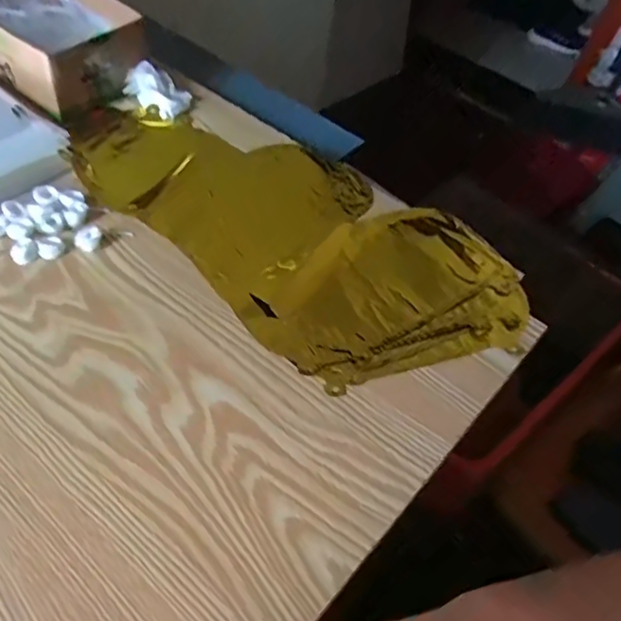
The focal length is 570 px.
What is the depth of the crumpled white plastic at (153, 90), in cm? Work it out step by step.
Edges: (132, 69), (184, 114)
Physical span ≈ 7.4 cm
Span in pixels = √((184 − 132)² + (114 − 69)²) = 69 px
Depth = focal length × physical span / span in pixels = 570 × 7.4 / 69 = 61.1 cm
